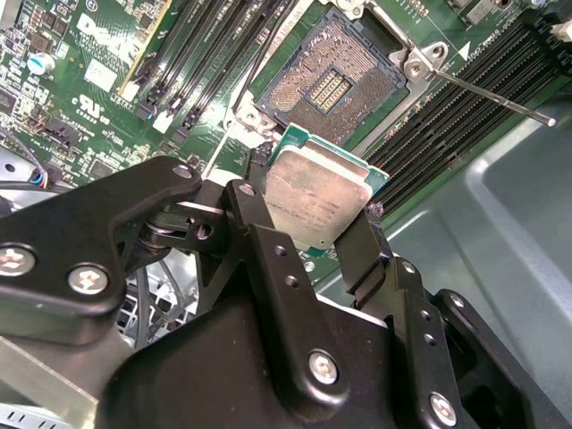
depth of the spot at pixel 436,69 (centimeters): 17.0
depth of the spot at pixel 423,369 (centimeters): 7.5
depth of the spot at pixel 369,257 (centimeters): 13.1
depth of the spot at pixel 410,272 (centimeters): 11.7
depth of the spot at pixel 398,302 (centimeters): 9.9
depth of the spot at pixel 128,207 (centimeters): 8.4
